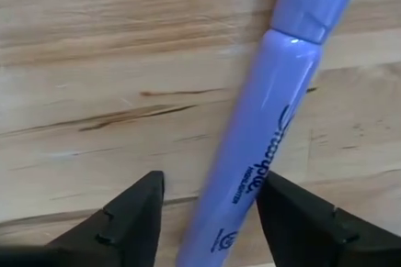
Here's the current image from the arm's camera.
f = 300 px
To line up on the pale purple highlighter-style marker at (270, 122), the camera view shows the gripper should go up.
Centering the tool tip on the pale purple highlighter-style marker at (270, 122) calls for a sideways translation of 0.014 meters right.
